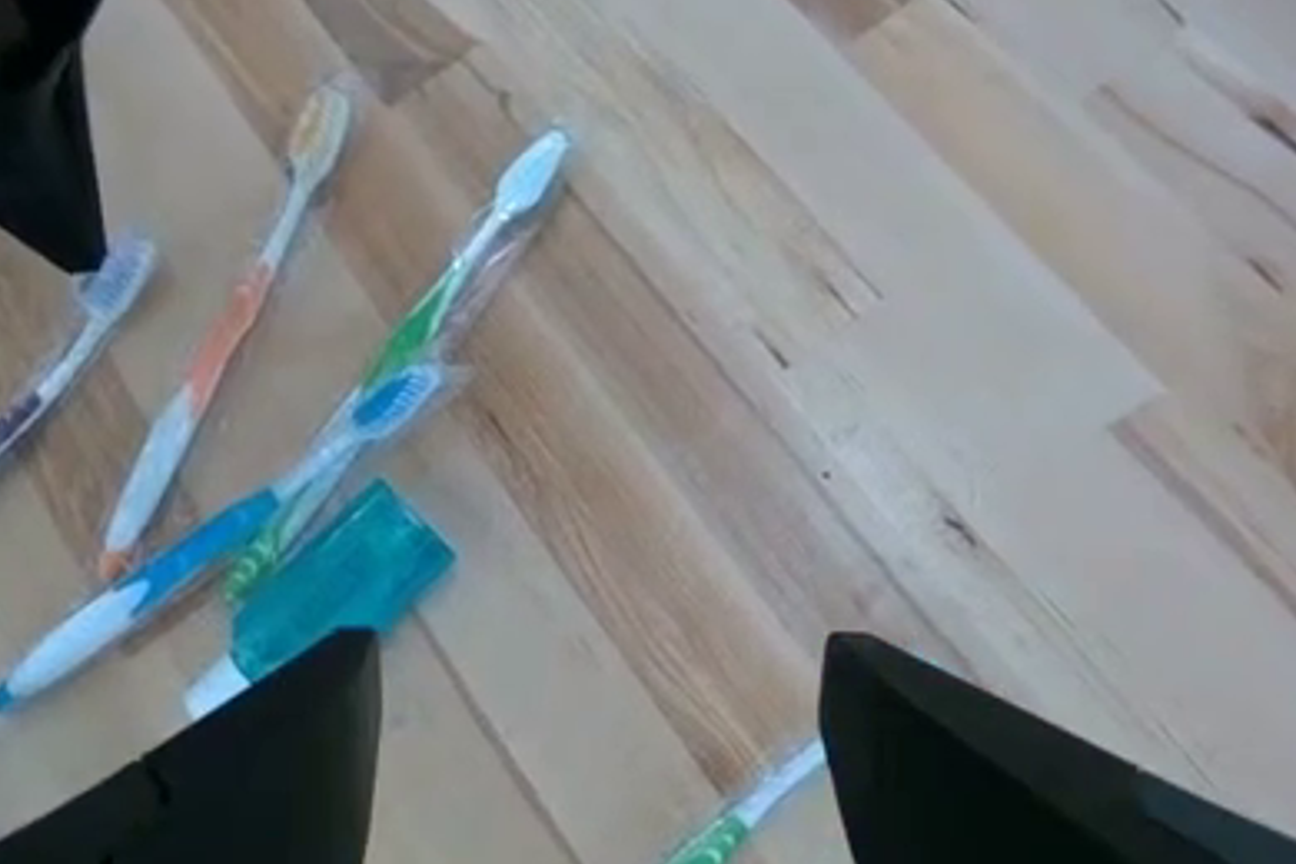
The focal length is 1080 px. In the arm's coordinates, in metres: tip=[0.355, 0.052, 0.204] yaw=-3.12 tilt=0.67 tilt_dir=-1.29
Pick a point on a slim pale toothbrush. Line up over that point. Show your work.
Slim pale toothbrush: pixel (317, 137)
Spot straight below the gripper: (687, 756)
Gap right in the image ≈ -0.120 m
Gap up in the image ≈ 0.217 m
Image right, in the arm's axes = (cos(yaw), sin(yaw)) = (cos(-3.12), sin(-3.12)) = (-1.000, -0.022)
Image up, in the arm's axes = (-sin(yaw), cos(yaw)) = (0.022, -1.000)
Move = gap right * image right + gap up * image up = -0.120 * (-1.000, -0.022) + 0.217 * (0.022, -1.000) = (0.125, -0.214) m
New position = tip + move = (0.355, 0.052) + (0.125, -0.214) = (0.480, -0.162) m
Distance to move = sqrt(0.125^2 + (-0.214)^2) = 0.248 m
Lined up before the move (within 0.02 m)? 0.248 >= 0.02, so no
